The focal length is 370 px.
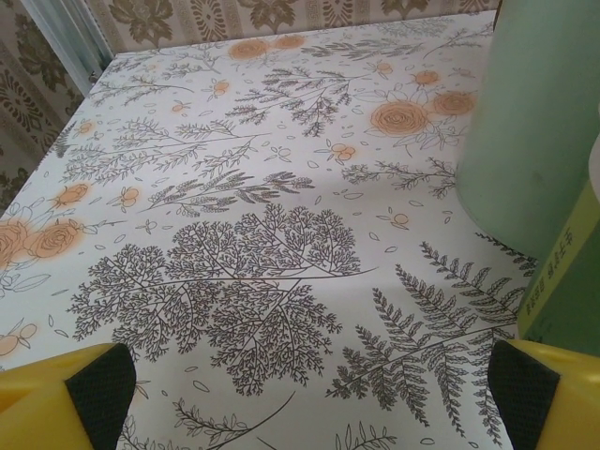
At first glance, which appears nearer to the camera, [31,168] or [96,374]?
[96,374]

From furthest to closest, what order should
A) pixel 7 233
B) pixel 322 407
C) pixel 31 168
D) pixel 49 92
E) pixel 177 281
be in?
1. pixel 49 92
2. pixel 31 168
3. pixel 7 233
4. pixel 177 281
5. pixel 322 407

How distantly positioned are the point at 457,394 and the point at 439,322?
3.0 centimetres

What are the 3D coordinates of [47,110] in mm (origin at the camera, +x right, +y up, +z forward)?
(-266, 120, 375)

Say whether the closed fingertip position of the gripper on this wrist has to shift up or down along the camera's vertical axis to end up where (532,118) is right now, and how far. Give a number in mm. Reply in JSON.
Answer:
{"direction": "up", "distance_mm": 76}

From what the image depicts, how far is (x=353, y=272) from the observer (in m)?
0.19

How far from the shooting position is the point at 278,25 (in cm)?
40.4

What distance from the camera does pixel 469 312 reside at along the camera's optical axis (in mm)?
166

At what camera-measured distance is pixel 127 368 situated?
0.09 m

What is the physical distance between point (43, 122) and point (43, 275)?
236 mm

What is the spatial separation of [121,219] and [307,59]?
21.3 cm

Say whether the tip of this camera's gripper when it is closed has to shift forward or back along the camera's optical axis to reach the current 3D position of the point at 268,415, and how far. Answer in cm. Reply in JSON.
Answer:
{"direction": "forward", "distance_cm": 5.6}

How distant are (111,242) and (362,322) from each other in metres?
0.16

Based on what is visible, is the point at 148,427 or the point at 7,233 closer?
the point at 148,427

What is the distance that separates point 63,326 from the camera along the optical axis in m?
0.19

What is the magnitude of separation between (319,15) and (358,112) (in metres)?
0.19

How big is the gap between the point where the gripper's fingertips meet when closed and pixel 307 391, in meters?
0.07

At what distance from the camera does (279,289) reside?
0.19 meters

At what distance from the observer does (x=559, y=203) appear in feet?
0.50

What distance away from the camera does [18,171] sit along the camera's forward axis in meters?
0.34

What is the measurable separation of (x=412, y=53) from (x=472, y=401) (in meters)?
0.28

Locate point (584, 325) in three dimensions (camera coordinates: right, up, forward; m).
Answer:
(0.080, -0.029, 0.103)

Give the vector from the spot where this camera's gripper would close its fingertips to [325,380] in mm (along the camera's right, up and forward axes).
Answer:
(8, -32, 62)

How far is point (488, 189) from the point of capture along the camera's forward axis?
17.9cm

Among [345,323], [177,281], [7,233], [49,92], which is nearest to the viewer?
[345,323]

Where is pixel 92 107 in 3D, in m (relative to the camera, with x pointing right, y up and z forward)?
(-0.189, 0.106, 0.325)

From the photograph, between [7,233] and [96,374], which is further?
[7,233]
